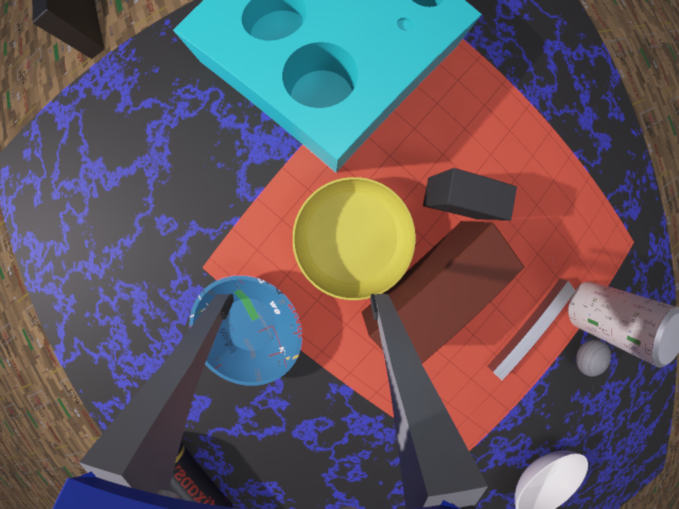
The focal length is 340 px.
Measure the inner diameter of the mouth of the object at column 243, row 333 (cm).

9

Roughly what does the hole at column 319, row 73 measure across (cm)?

5

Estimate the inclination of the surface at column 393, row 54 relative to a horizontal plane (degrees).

0

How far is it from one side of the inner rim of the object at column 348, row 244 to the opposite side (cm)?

10

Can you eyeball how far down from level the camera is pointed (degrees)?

83

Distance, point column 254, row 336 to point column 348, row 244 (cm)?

12

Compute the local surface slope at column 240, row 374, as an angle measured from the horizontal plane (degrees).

49

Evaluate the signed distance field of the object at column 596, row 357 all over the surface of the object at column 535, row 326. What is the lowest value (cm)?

6

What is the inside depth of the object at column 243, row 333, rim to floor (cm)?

2

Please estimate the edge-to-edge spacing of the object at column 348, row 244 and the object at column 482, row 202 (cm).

2

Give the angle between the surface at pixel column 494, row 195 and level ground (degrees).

0

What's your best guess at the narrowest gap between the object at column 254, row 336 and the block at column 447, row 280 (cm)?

5

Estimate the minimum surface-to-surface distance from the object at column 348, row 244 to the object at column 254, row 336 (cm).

2

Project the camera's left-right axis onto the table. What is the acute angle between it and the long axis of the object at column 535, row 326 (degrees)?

48

